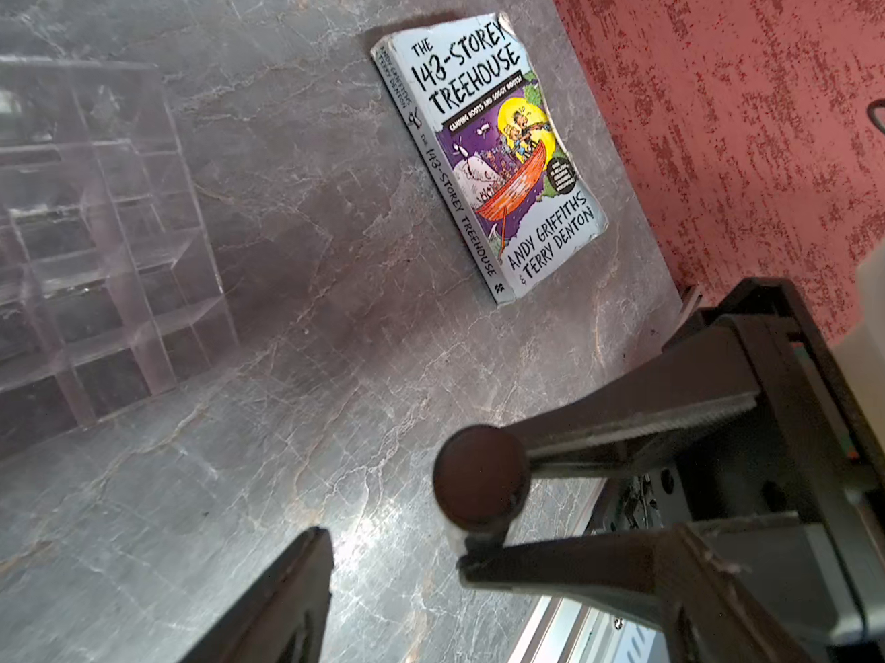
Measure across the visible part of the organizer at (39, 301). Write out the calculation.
Actual size ≈ 14.5 cm
Edges: (45, 60), (45, 439)
Apparent size = 439 − 60 = 379 px
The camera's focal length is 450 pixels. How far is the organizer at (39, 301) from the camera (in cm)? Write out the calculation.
Depth = focal length × actual size / apparent size = 450 × 14.5 / 379 = 17.2 cm
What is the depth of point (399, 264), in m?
0.297
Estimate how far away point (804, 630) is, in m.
0.091
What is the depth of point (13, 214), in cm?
17.2
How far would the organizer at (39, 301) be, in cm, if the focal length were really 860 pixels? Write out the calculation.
Depth = focal length × actual size / apparent size = 860 × 14.5 / 379 = 32.9 cm
